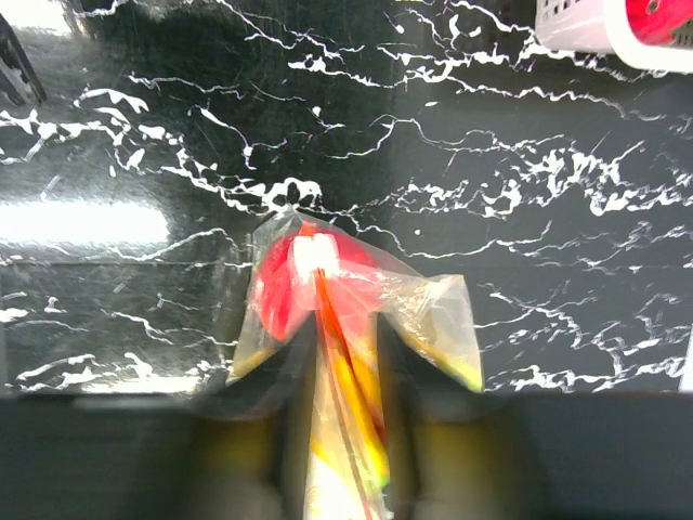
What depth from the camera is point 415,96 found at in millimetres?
331

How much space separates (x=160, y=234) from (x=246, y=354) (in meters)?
0.106

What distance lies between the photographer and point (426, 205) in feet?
1.158

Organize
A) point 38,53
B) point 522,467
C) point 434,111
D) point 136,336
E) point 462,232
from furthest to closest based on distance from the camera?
point 462,232 > point 434,111 > point 136,336 > point 38,53 > point 522,467

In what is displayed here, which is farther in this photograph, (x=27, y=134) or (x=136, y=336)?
(x=136, y=336)

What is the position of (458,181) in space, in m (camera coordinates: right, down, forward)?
(0.092, -0.071, 0.360)

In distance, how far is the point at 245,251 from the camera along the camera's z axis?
30.6 cm

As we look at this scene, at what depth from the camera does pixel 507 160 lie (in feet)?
1.228

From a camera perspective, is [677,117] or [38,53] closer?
[38,53]

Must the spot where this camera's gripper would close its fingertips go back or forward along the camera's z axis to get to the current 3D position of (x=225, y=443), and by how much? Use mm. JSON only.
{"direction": "back", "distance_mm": 104}

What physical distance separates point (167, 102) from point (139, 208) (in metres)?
0.071

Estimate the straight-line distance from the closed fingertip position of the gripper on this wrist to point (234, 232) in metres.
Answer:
0.177

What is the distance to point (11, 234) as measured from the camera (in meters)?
0.253

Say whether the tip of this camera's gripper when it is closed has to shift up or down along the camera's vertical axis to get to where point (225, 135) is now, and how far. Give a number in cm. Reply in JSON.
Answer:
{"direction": "up", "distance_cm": 10.6}

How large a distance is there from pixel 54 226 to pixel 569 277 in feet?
1.451

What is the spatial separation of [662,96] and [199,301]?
1.599 feet

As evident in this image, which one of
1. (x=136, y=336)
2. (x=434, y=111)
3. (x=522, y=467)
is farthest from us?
(x=434, y=111)

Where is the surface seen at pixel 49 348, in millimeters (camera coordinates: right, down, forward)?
(-196, 54, 273)

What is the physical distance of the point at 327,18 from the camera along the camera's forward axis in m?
0.295

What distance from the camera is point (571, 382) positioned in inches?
18.24

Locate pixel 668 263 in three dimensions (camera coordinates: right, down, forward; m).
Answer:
(0.368, -0.001, 0.485)

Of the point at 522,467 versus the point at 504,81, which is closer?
the point at 522,467

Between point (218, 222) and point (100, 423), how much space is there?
0.276 meters

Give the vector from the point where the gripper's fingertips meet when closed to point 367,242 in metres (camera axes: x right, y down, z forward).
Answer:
(0.015, -0.037, 0.191)

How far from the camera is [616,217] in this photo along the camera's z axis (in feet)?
1.439

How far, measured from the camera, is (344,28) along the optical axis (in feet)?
0.987

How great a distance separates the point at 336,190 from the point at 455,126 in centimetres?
11.6
